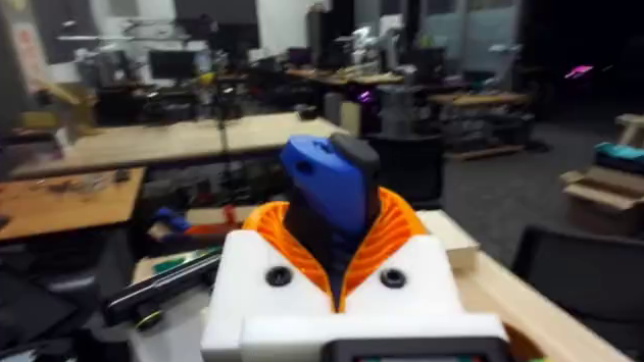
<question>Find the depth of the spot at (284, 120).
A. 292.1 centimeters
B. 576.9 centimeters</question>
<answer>A.</answer>
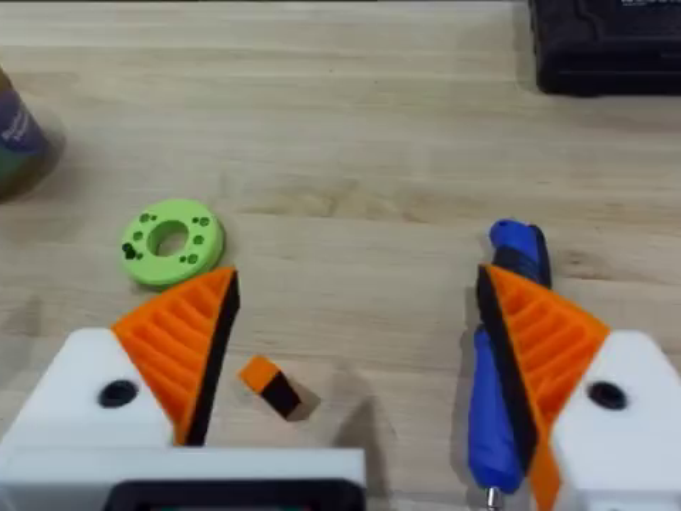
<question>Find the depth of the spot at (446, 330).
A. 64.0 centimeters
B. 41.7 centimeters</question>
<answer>B.</answer>
